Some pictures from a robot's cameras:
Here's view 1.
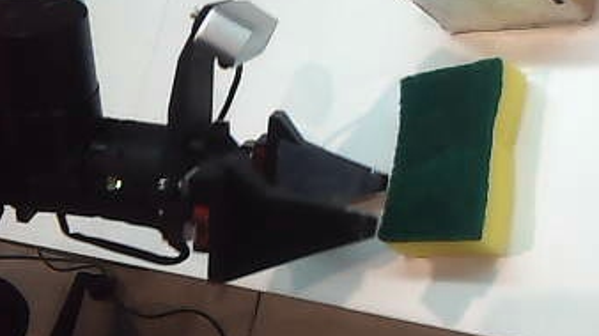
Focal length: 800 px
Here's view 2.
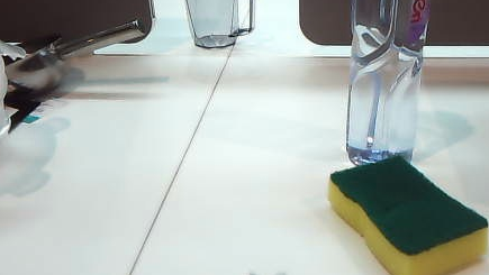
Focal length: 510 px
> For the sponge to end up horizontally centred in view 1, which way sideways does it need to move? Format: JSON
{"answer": "left"}
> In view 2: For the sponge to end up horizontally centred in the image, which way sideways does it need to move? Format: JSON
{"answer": "left"}
